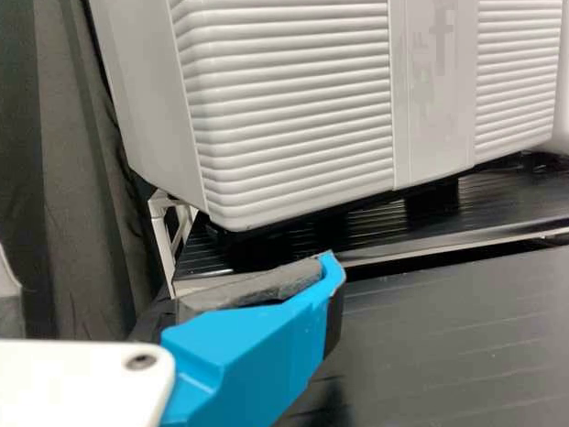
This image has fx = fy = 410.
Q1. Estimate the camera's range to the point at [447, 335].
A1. 10 in or so.

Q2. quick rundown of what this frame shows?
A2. A wrist-camera view of a gripper in front of a pale, ribbed box-shaped casing standing on a dark surface, with dark fabric hanging on the left.

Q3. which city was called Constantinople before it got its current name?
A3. Istanbul was formerly called Constantinople.

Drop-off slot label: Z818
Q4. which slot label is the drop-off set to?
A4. The drop-off slot label is Z818.

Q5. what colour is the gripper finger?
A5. Bright blue

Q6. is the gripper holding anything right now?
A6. Nothing that I can see

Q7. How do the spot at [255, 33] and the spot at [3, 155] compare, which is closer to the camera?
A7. The spot at [255, 33], it seems.

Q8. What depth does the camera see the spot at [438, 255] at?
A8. Close to 15 in.

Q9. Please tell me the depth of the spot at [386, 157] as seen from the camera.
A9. The depth is 14 in.

